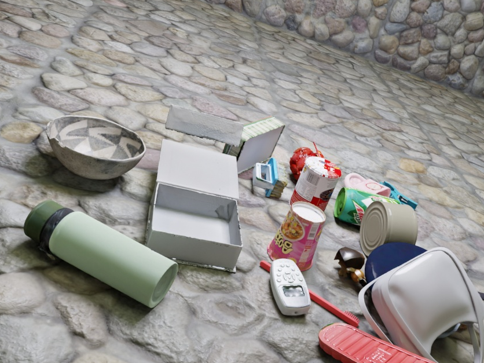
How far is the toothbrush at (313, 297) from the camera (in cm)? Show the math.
Edges: (259, 263), (358, 324)
True size across the view ≈ 21.2 cm
Size in pixels = sqrt((358 - 259)^2 + (324 - 263)^2) = 116 px
Focal length ≈ 530 px
Depth = focal length * true size / size in pixels = 530 * 21.2 / 116 = 96.9 cm
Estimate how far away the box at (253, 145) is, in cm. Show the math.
Edges: (284, 124), (237, 173)
True size across the view ≈ 16.5 cm
Size in pixels = sqrt((284 - 237)^2 + (173 - 124)^2) = 68 px
Depth = focal length * true size / size in pixels = 530 * 16.5 / 68 = 128.6 cm
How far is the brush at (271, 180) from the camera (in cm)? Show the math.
Edges: (271, 157), (271, 198)
True size across the view ≈ 9.7 cm
Size in pixels = 198 - 157 = 41 px
Depth = focal length * true size / size in pixels = 530 * 9.7 / 41 = 125.4 cm
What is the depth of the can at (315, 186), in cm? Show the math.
Edges: (290, 204), (339, 169)
True size across the view ≈ 14.0 cm
Size in pixels = sqrt((339 - 290)^2 + (204 - 169)^2) = 60 px
Depth = focal length * true size / size in pixels = 530 * 14.0 / 60 = 123.7 cm
